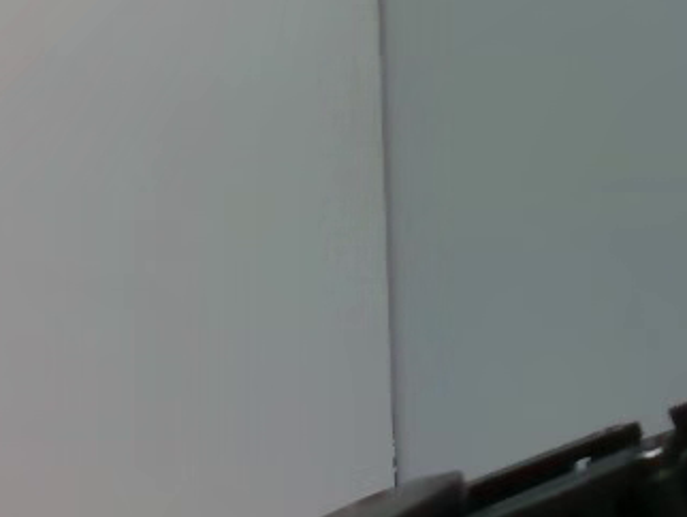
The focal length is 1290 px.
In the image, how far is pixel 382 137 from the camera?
87.1 cm

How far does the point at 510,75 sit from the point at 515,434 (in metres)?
0.21

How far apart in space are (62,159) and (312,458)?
0.24 meters

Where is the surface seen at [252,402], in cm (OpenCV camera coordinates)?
(-5.4, 8.7, 80.5)

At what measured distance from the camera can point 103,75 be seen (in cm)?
77.8

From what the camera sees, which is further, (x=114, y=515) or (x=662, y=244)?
(x=114, y=515)

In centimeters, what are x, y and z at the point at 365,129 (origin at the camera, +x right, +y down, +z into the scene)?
(1.5, -8.7, 86.6)

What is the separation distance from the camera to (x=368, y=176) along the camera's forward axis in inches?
33.99

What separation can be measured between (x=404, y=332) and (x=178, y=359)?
153 millimetres

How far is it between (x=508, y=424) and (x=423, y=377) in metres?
0.10

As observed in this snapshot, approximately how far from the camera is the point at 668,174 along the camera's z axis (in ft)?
2.05

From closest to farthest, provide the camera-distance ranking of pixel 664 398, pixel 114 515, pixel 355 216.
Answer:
pixel 664 398 < pixel 114 515 < pixel 355 216

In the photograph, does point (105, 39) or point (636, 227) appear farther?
point (105, 39)

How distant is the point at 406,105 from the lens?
85.2 cm

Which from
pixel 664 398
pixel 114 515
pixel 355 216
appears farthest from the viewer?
pixel 355 216

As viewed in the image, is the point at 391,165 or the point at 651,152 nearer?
the point at 651,152

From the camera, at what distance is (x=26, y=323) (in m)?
0.74

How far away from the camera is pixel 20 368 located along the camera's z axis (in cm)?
73.8

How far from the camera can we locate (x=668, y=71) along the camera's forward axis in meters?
0.62

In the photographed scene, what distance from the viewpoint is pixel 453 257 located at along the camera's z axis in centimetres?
80.0

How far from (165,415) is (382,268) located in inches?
6.96

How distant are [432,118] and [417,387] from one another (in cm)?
17.4

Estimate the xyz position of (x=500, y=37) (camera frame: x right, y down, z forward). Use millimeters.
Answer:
(93, -131, 756)
